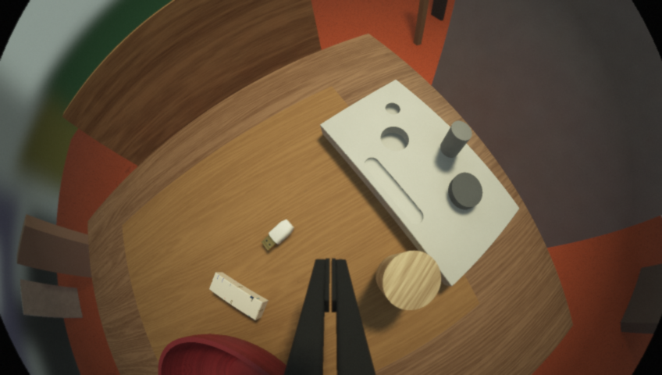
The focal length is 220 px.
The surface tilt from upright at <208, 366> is 42 deg.
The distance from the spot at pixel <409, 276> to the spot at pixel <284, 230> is 12.5 cm.
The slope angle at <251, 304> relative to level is 0 deg.
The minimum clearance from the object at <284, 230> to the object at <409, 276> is 9.1 cm.
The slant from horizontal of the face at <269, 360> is 78 deg.
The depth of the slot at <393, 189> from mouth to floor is 0.3 cm.
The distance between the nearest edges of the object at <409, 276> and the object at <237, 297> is 10.9 cm.
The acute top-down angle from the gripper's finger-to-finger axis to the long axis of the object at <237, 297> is 22 deg.
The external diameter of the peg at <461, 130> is 2.2 cm.
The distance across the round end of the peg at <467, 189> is 3.5 cm.
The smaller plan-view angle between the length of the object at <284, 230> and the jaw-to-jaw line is 43 deg.
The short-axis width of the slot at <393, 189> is 1.5 cm.
